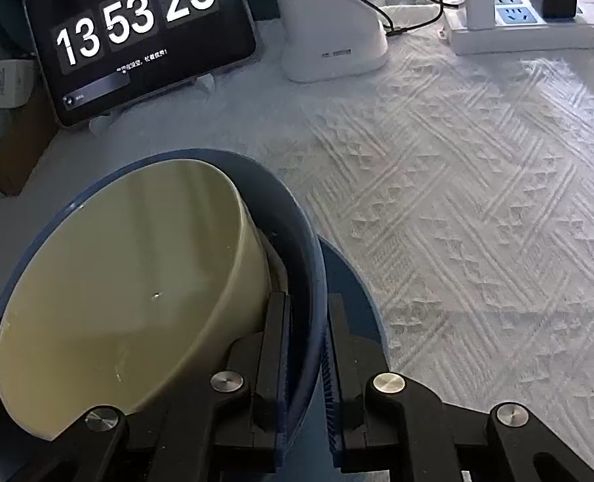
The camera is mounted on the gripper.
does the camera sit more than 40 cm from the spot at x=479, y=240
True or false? false
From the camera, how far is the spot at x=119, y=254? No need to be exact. 17 cm
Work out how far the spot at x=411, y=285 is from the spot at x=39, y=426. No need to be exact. 19 cm
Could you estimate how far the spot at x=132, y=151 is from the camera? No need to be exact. 35 cm
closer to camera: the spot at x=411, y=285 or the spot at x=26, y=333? the spot at x=26, y=333
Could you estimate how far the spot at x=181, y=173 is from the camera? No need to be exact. 16 cm
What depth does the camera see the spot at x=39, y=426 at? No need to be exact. 11 cm
